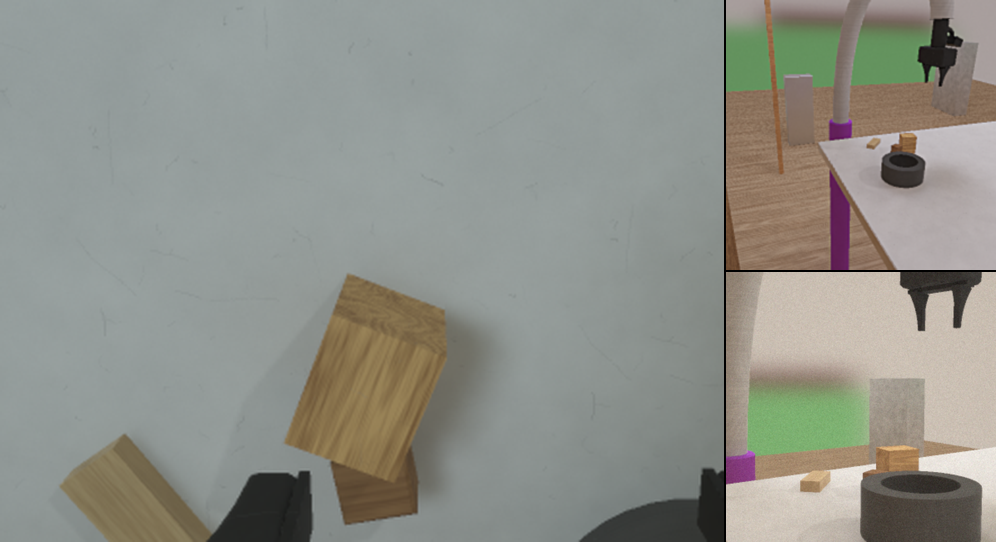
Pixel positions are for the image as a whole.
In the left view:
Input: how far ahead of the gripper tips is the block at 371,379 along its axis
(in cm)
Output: 16.2
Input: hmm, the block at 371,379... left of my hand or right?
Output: left
